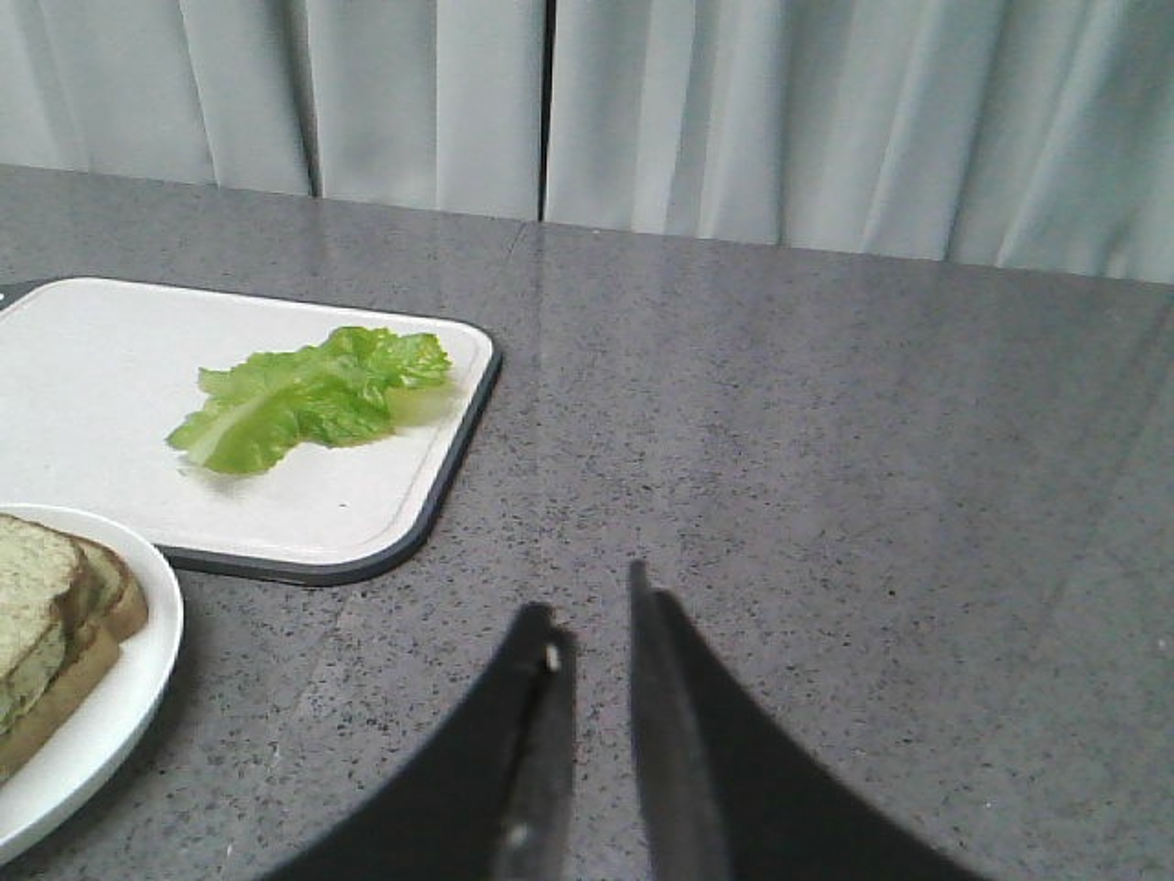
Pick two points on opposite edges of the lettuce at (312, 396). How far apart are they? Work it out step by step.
Physical span ≈ 14.8 cm
Edges: (167, 441), (446, 356)
Span in pixels = sqrt((446 - 167)^2 + (441 - 356)^2) = 292 px
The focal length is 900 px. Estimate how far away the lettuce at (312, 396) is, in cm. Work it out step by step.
Depth = focal length * physical span / span in pixels = 900 * 14.8 / 292 = 45.6 cm
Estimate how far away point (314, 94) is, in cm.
73.6
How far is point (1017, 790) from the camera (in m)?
0.327
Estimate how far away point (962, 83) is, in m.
0.665
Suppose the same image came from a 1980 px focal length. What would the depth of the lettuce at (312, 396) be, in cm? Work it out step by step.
Depth = focal length * physical span / span in pixels = 1980 * 14.8 / 292 = 100.4 cm
